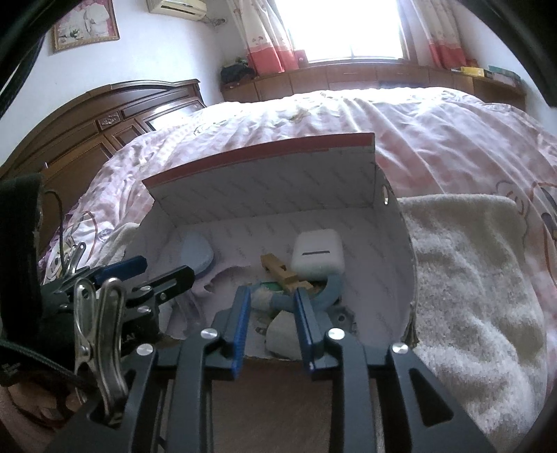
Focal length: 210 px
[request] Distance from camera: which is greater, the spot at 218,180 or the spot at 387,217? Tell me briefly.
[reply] The spot at 218,180, I'd say.
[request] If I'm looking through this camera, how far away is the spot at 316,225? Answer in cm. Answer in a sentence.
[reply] That's 22 centimeters.
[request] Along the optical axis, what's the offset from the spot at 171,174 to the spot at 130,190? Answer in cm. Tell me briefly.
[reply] Looks like 31 centimeters.
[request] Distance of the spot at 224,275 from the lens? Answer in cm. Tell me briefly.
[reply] Estimated at 21 centimeters.
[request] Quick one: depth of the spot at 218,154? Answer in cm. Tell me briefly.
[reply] Maybe 20 centimeters.
